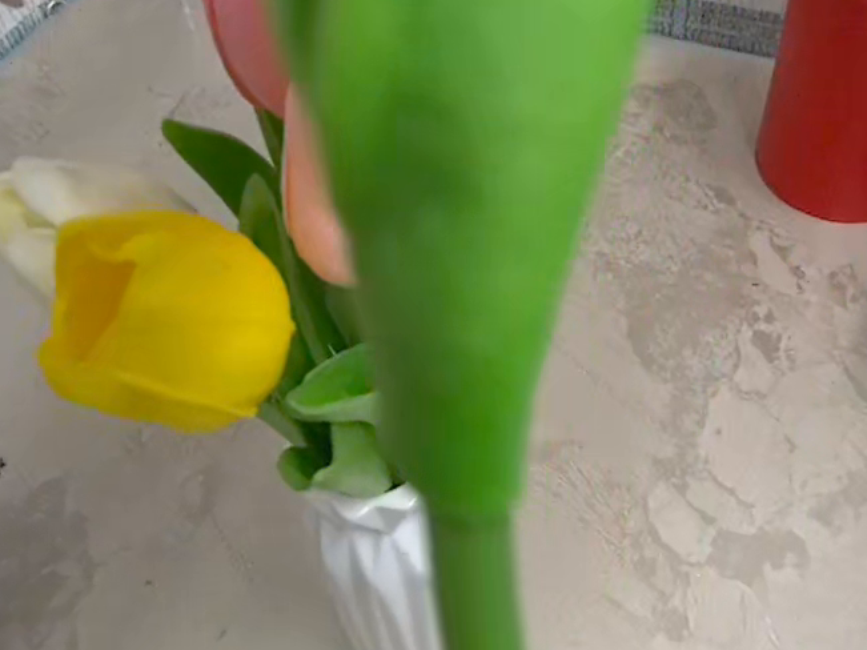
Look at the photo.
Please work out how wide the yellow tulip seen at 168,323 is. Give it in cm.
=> 3.7 cm.
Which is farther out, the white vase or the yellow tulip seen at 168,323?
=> The white vase.
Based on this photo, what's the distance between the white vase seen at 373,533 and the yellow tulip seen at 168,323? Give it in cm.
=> 15.3 cm.
